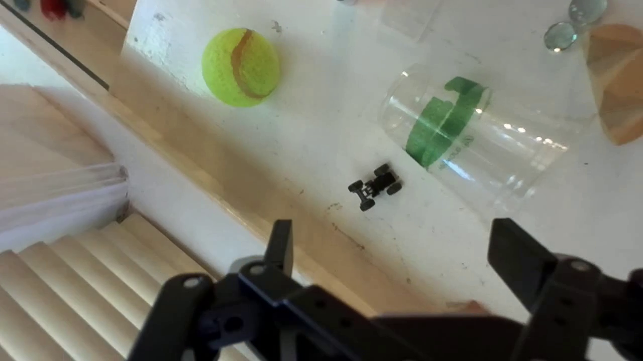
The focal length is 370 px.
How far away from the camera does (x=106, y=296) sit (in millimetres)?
252

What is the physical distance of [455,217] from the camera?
0.976 ft

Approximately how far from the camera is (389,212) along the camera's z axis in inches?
12.52

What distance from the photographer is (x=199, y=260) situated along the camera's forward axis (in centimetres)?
31.6

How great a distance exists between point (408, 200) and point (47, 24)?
30.93 inches

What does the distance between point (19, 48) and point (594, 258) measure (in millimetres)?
521

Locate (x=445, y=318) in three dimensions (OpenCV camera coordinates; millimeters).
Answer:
(32, 35, 96)

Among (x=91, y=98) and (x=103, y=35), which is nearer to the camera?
(x=91, y=98)

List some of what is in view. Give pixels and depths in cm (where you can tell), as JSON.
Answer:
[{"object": "clear plastic cup", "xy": [454, 120]}, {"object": "yellow-green tennis ball", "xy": [241, 67], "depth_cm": 27.9}, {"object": "tiny black wheeled toy chassis", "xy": [376, 186], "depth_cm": 30.3}]

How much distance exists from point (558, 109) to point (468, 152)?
0.210 feet

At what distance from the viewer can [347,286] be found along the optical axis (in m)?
0.347

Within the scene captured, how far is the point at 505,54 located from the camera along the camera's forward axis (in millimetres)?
258

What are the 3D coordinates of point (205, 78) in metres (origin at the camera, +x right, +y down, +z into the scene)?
(-0.094, -0.083, 0.293)

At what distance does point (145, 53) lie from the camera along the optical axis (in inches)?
15.10

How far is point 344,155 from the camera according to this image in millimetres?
323

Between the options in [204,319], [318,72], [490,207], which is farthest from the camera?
[318,72]

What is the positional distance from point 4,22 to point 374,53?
1.164ft

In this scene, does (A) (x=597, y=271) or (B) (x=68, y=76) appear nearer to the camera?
(A) (x=597, y=271)
